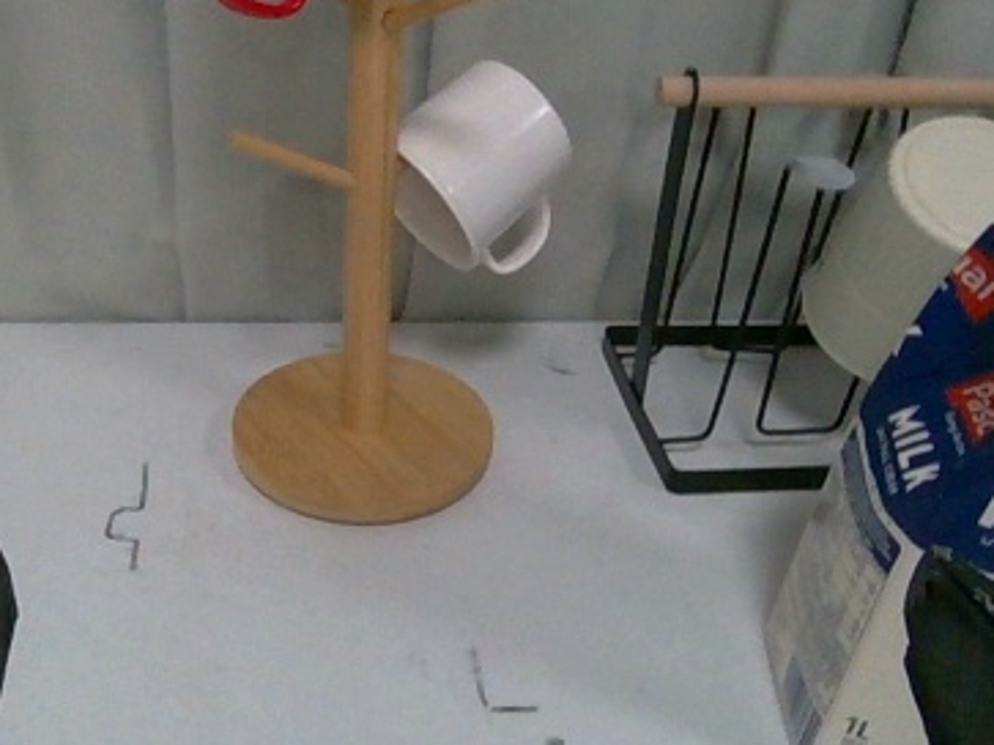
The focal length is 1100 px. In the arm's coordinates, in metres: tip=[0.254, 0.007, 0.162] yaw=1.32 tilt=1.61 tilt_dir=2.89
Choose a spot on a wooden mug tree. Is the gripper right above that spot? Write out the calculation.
Wooden mug tree: pixel (362, 198)
Spot straight below the gripper: below the image
Offset right in the image ≈ 0.006 m
Offset up in the image ≈ 0.351 m
Image right, in the arm's axes = (cos(yaw), sin(yaw)) = (cos(1.32), sin(1.32)) = (0.248, 0.969)
Image up, in the arm's axes = (-sin(yaw), cos(yaw)) = (-0.969, 0.248)
Move = offset right · image right + offset up · image up = 0.006 · (0.248, 0.969) + 0.351 · (-0.969, 0.248) = (-0.339, 0.093) m
Target = tip + move = (0.254, 0.007) + (-0.339, 0.093) = (-0.085, 0.100) m
Length of the move = √((-0.339)² + 0.093²) = 0.352 m
Lined up (within 0.02 m)? 0.352 ≥ 0.02, so no
